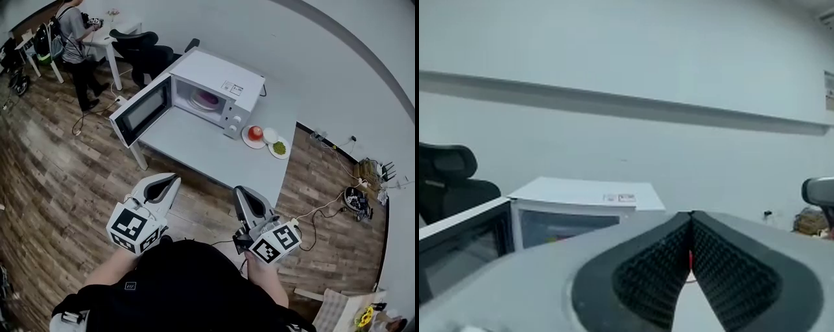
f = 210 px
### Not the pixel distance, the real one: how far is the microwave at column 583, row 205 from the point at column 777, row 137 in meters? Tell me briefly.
About 2.16 m apart.

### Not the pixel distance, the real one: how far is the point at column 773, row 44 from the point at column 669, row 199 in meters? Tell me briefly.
About 1.99 m apart.

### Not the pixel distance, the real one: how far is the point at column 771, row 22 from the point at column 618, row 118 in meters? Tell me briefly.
About 2.01 m apart.

